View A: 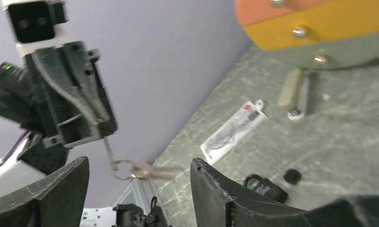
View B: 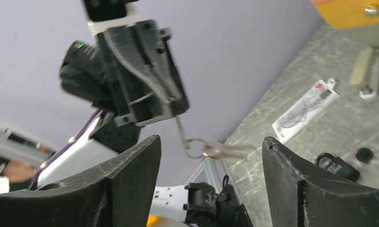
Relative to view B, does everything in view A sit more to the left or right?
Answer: Left
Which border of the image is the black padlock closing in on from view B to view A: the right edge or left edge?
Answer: Left edge
